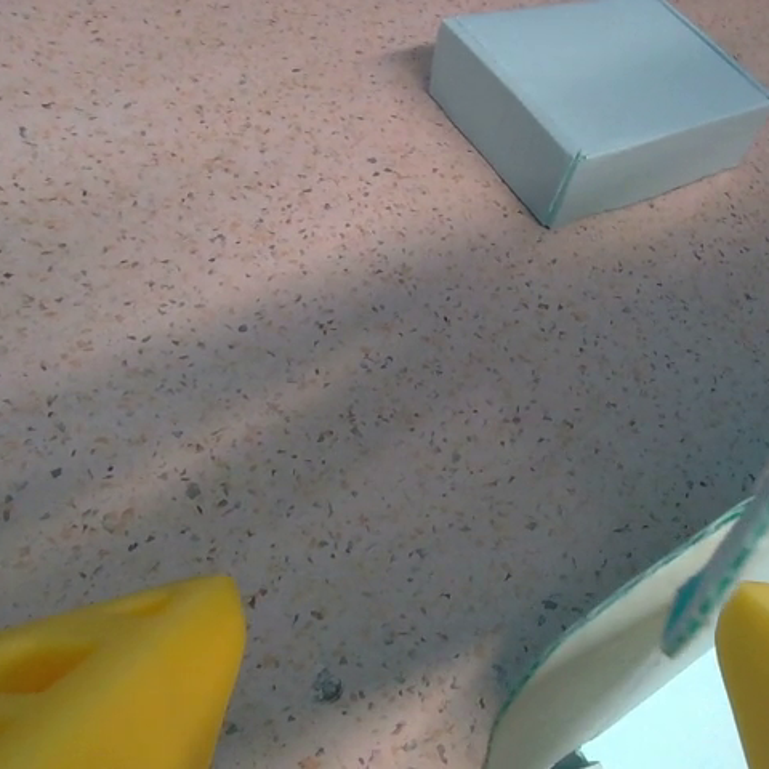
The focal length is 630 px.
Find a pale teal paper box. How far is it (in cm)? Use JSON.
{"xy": [601, 104], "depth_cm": 28.5}
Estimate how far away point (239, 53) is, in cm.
30.4
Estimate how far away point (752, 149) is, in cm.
37.8
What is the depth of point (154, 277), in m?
0.227
